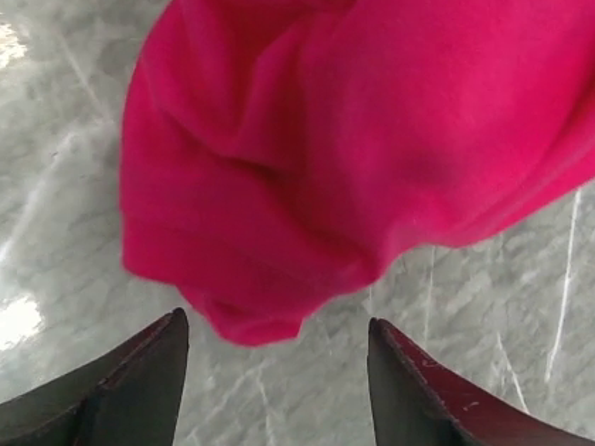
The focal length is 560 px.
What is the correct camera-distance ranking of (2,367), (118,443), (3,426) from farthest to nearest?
(2,367) → (118,443) → (3,426)

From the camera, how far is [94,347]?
0.643 ft

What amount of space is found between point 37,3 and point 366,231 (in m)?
0.116

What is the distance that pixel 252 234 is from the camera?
16.2 centimetres

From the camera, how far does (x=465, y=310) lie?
25.0 cm

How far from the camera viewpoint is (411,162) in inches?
5.78

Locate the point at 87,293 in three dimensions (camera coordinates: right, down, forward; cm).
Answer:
(-7.3, 2.5, 19.1)

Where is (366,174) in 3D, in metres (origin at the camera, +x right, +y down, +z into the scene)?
(0.018, -0.013, 0.148)

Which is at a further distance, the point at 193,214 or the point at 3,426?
the point at 193,214

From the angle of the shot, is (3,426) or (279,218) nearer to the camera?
(3,426)

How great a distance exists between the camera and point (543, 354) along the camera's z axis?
0.275 m

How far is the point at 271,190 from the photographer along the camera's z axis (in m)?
0.160

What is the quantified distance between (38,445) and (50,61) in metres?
0.135

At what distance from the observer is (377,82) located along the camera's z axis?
0.437 ft

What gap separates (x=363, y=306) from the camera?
0.756 feet

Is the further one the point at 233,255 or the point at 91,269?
the point at 91,269

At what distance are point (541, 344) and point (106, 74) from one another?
0.762 ft

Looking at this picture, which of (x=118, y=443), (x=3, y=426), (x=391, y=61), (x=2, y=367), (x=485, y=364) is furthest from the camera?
(x=485, y=364)

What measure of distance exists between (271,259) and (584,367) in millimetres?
214

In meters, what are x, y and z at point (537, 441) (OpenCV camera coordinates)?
(0.030, 0.028, 0.068)

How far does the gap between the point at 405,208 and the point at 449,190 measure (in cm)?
1.3

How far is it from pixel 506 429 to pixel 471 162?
9.1cm

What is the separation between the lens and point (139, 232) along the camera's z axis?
0.171 metres
